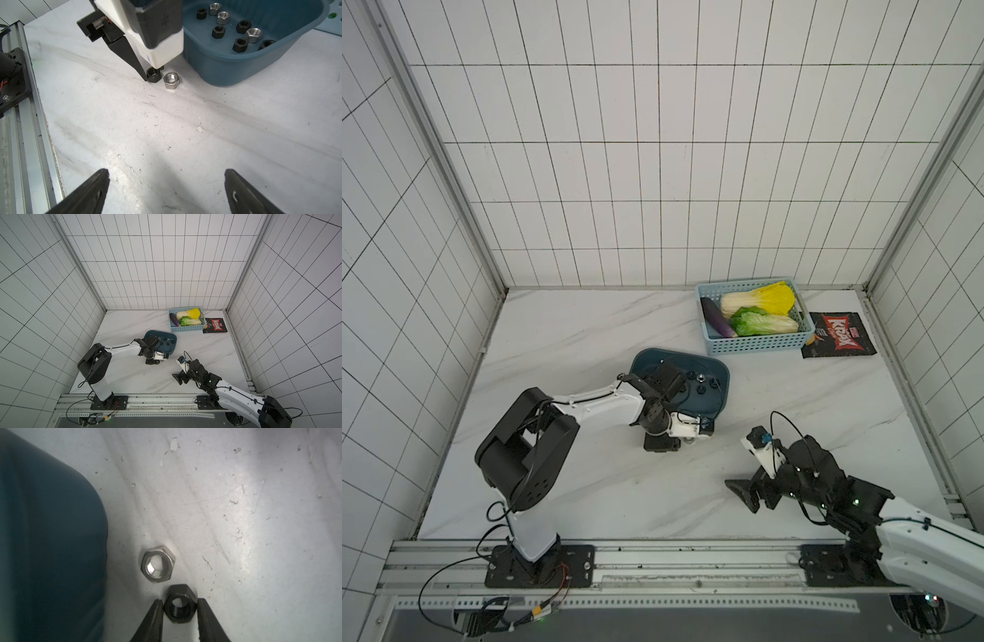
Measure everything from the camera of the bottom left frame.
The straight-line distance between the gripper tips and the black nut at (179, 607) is 0.6 cm.
